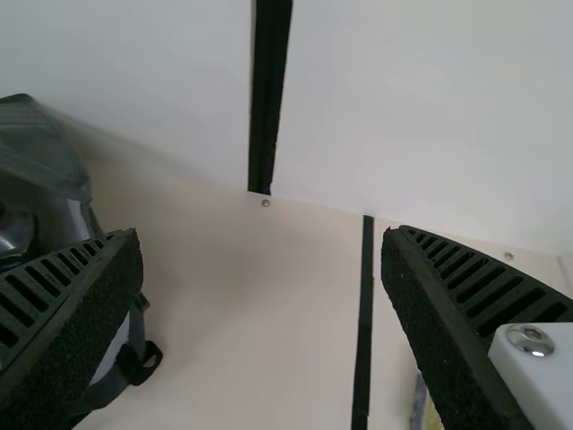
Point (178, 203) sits 55 cm from the camera.
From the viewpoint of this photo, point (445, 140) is 45 cm away.
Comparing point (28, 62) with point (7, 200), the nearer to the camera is point (7, 200).
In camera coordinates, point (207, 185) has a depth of 58 cm.
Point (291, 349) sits 42 cm from the camera.
